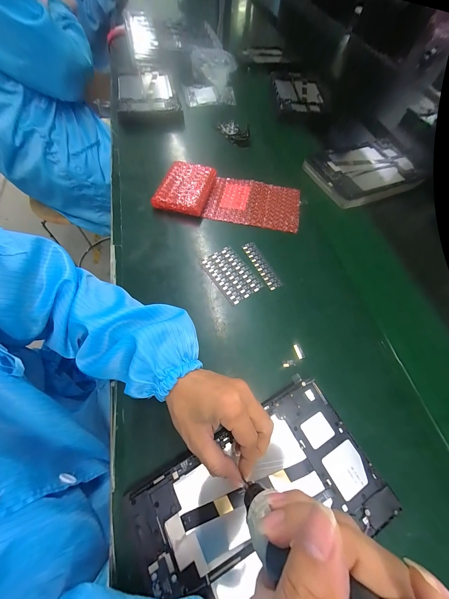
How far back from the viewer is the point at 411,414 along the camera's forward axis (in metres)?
0.286

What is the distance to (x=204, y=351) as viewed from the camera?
30.9 cm

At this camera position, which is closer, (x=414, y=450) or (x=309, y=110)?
(x=414, y=450)

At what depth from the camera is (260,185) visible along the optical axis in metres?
0.465

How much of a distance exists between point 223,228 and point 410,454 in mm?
414

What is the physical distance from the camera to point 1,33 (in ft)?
1.427

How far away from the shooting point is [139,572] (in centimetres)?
20.8

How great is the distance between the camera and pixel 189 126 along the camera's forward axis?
1.980 feet

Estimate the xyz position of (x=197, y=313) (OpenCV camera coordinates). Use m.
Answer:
(-0.041, 0.021, 0.334)

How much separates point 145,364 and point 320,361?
0.234 m

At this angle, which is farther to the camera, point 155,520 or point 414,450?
point 414,450

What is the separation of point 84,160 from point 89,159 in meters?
0.014

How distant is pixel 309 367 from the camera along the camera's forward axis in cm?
30.9

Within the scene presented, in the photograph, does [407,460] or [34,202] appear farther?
[34,202]

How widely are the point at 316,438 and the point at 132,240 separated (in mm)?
400

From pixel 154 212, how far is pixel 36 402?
34.9cm

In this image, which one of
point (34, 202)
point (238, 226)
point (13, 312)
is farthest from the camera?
point (34, 202)

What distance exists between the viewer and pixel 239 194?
1.481 feet

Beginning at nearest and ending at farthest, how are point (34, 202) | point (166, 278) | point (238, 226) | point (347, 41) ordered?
1. point (166, 278)
2. point (238, 226)
3. point (34, 202)
4. point (347, 41)

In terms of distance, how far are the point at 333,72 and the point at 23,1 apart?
1186 mm

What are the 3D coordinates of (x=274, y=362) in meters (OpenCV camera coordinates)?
(0.069, 0.087, 0.308)

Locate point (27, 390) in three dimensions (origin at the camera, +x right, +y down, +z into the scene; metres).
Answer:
(-0.185, 0.086, 0.208)

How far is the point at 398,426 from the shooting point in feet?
0.922
